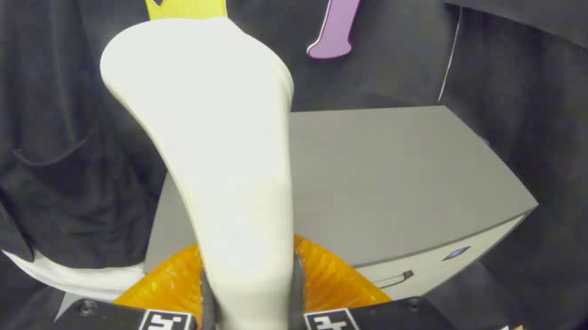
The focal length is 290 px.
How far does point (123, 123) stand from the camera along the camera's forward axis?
257 millimetres

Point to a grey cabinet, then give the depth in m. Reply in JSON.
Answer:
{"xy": [390, 181], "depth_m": 0.373}

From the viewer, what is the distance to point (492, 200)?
1.121 ft

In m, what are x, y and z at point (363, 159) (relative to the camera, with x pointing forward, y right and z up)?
(0.407, 0.100, 0.007)

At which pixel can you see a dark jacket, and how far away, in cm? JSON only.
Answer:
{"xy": [36, 66], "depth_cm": 16.2}

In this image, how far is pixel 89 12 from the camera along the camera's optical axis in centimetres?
16.4

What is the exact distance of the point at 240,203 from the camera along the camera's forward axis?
112mm

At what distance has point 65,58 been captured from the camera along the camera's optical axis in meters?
0.169

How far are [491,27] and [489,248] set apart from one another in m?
0.619

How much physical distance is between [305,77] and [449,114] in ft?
1.316

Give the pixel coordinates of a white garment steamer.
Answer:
(213,137)

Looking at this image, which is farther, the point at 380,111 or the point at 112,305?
the point at 380,111

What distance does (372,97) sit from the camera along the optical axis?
2.780 ft

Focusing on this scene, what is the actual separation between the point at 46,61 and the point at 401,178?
43.2 centimetres

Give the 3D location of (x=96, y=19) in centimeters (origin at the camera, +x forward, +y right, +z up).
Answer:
(17.3, -16.5, 13.8)

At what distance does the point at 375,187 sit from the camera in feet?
1.193

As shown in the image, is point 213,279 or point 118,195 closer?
point 213,279

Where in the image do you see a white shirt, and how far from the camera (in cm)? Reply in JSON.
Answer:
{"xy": [81, 279], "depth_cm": 34.3}

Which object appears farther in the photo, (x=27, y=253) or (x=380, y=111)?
(x=380, y=111)

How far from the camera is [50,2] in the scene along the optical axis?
0.439 feet
